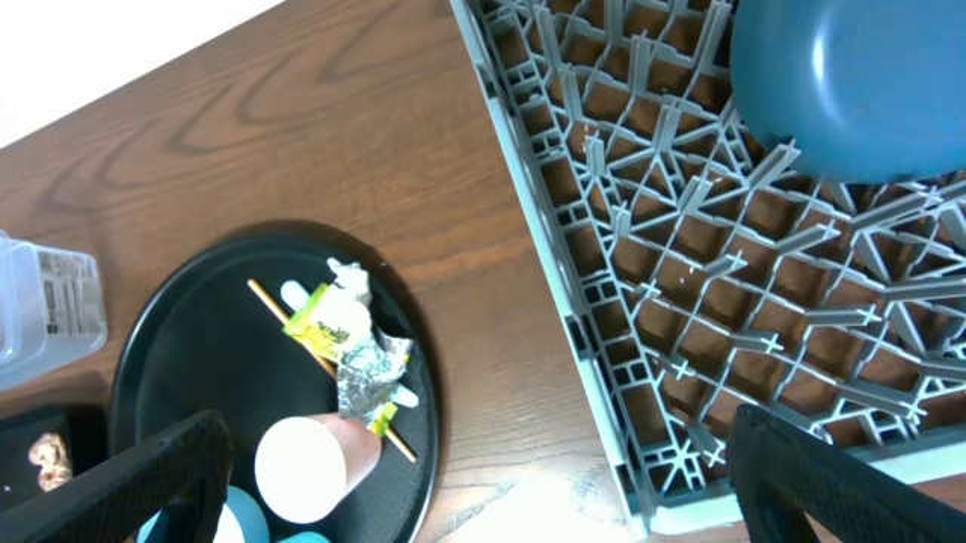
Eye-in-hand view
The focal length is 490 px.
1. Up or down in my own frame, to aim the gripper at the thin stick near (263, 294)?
Down.
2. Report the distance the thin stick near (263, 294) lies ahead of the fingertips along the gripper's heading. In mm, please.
353 mm.
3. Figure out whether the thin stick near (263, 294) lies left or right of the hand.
Left.
